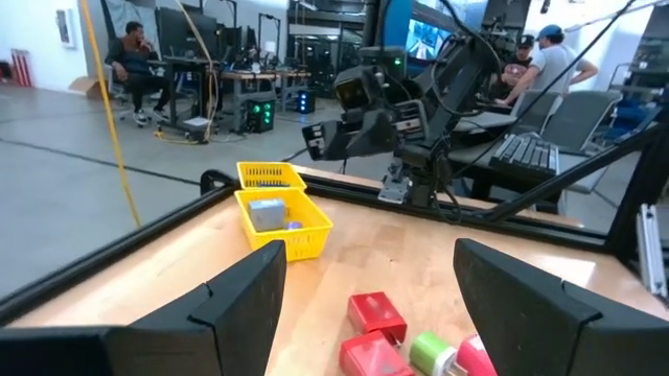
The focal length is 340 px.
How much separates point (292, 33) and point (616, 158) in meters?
5.620

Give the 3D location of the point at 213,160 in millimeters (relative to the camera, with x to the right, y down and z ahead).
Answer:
(-1326, -335, 3633)

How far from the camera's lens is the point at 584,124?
148.6 cm

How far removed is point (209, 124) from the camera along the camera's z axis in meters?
4.333

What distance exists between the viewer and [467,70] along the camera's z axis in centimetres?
63.2

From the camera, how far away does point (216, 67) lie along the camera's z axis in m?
4.435

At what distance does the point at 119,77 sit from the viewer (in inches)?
176.00

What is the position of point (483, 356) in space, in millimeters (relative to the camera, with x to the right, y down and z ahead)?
(135, 152, 309)

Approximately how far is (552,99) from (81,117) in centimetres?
573.7

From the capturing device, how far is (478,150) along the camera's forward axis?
99.1cm

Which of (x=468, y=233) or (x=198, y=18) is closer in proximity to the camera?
(x=468, y=233)

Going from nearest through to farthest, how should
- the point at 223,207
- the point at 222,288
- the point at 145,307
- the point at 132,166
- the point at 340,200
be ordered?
the point at 222,288 → the point at 145,307 → the point at 223,207 → the point at 340,200 → the point at 132,166

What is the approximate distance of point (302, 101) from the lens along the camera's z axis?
6.013 metres

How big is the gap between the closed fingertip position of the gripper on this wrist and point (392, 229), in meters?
0.513

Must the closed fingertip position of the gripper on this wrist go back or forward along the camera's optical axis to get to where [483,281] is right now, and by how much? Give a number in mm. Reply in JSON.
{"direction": "back", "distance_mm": 21}

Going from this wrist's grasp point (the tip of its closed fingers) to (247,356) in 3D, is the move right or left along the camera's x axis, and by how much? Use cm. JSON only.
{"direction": "left", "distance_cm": 3.0}

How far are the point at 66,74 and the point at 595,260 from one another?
274.19 inches

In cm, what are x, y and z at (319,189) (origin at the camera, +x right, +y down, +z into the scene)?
(-3.8, -0.4, 72.5)

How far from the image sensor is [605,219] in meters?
2.657

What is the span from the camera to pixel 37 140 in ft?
11.757

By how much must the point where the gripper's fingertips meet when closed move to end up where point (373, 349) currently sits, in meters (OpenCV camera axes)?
(0.023, 0.125, 0.199)

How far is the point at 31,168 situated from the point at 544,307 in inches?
151.66

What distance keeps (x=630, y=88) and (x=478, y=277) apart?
5.987 meters

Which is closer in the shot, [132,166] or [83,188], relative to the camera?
[83,188]

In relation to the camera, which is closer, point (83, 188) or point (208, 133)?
point (83, 188)

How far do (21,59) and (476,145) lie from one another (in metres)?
7.072

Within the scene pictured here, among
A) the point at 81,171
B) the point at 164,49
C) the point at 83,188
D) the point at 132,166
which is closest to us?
the point at 83,188
